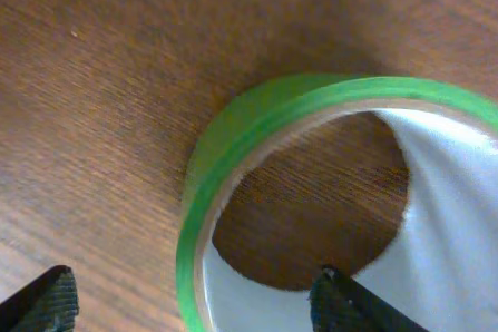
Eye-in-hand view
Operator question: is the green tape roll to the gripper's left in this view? nope
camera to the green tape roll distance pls roughly 7.5 cm
